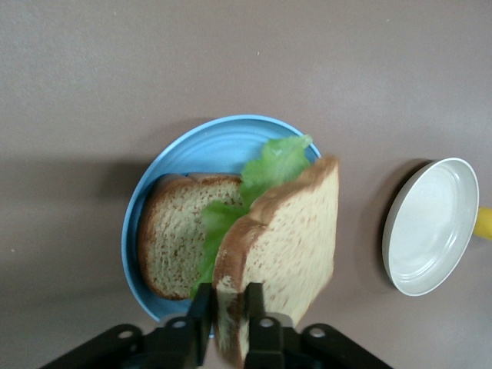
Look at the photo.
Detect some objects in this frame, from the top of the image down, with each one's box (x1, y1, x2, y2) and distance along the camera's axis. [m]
blue plate: [121, 115, 303, 321]; 0.249 m
green lettuce leaf: [191, 135, 312, 299]; 0.206 m

